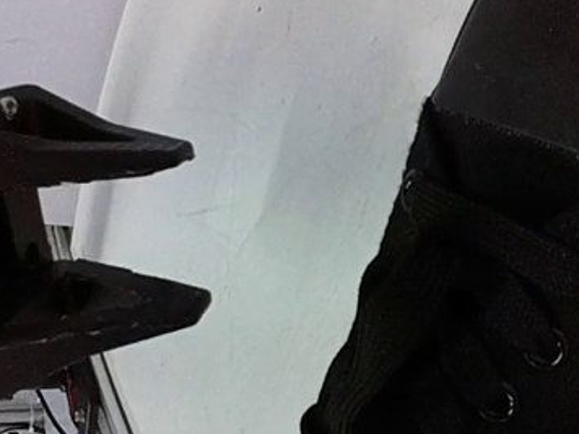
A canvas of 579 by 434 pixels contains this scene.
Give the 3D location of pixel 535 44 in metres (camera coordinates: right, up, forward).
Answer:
(0.046, 0.034, 0.097)

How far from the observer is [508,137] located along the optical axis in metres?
0.100

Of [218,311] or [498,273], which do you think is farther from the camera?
[218,311]

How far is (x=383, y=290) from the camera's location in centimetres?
12.6

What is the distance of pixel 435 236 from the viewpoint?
11.3 cm

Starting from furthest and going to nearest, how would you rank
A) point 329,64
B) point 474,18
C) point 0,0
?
1. point 0,0
2. point 329,64
3. point 474,18

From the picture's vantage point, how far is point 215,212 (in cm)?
31.3

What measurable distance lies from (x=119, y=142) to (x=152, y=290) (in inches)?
1.69

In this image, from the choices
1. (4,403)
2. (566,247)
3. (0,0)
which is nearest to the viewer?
(566,247)

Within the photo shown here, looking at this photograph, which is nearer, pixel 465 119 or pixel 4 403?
pixel 465 119

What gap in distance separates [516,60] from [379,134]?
4.05 inches

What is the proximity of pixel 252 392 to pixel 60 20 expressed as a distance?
49.2 centimetres

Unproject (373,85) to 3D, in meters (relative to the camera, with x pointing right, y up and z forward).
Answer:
(0.031, 0.051, 0.209)

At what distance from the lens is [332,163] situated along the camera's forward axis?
0.225 m

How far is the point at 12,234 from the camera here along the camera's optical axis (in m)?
0.174

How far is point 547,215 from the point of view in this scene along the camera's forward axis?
93 mm

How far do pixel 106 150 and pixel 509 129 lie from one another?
0.293ft

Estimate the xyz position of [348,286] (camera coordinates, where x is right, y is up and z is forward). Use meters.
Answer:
(0.022, -0.026, 0.208)

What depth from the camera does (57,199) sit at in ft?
2.150

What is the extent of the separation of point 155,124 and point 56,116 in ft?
0.879

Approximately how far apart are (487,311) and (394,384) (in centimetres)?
2.6

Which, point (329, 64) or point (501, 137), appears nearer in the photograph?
point (501, 137)

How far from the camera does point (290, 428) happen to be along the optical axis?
0.234 meters
